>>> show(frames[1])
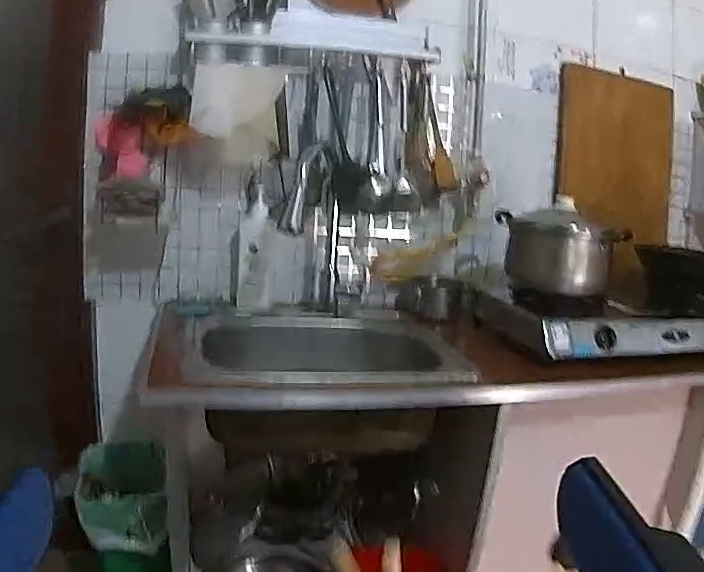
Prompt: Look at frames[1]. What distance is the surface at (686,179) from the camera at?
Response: 177 centimeters

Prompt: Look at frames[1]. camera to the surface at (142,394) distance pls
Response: 90 centimeters

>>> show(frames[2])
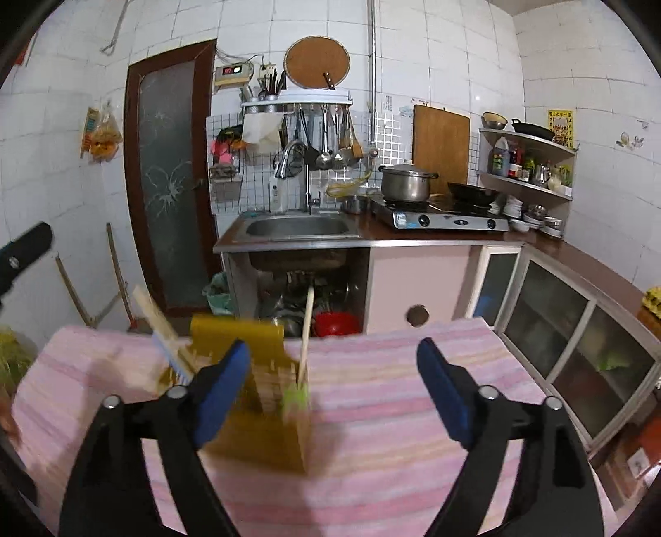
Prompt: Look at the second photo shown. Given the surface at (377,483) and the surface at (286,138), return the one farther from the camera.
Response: The surface at (286,138)

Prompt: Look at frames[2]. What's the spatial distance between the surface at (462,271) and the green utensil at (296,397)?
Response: 123 centimeters

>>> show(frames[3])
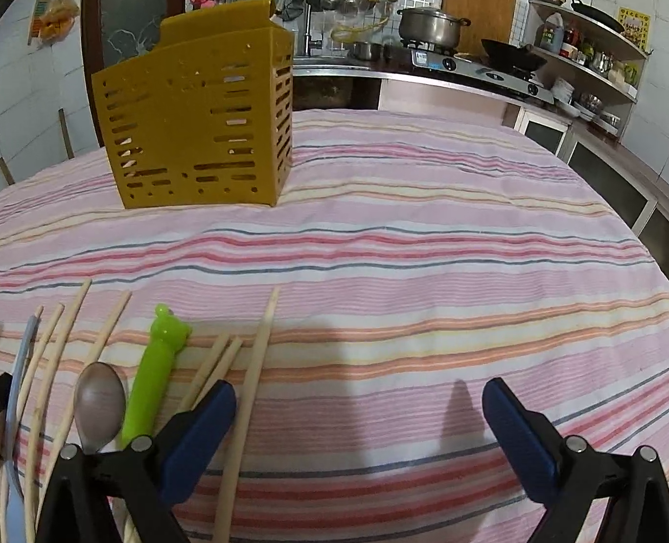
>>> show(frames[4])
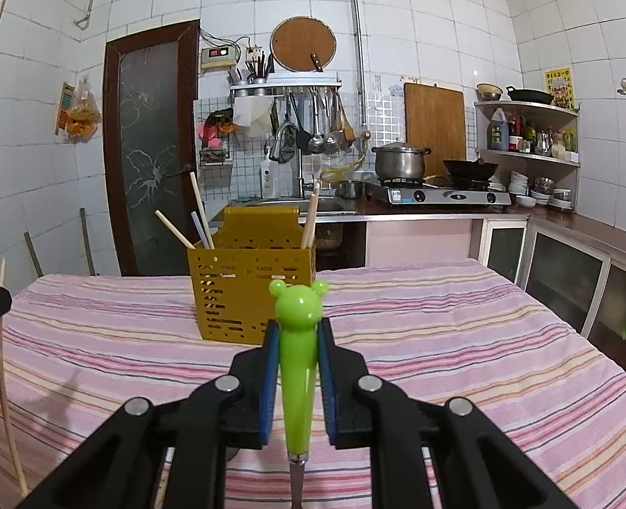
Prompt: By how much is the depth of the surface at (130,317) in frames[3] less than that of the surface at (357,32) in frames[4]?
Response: 125 centimeters

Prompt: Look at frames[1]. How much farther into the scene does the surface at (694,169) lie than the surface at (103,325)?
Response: 33 centimeters

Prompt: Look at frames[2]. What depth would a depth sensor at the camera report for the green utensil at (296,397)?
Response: 20 centimeters

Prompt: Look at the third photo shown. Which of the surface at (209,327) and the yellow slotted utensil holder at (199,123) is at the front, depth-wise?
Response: The surface at (209,327)

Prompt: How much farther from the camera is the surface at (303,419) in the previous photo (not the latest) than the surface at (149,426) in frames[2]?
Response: 6 centimeters

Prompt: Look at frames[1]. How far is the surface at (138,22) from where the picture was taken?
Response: 131 centimeters

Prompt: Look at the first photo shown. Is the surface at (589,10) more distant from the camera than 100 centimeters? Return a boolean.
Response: True

